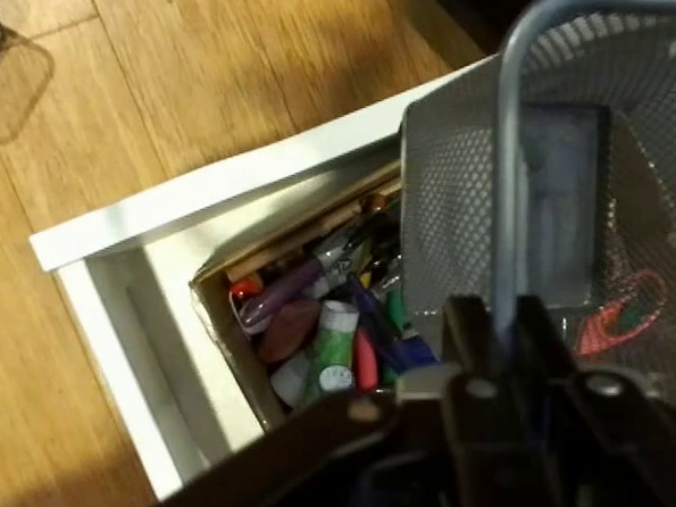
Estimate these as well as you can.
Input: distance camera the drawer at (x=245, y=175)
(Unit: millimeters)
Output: 359mm.
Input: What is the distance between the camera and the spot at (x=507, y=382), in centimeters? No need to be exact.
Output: I'd estimate 13cm.
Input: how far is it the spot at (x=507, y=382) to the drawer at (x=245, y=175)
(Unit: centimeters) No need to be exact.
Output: It's about 24cm.
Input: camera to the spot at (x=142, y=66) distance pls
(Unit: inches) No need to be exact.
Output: About 32in.
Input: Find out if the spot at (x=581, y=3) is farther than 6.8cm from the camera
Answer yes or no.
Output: Yes.
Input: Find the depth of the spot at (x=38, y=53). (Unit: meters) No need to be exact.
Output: About 0.80m.
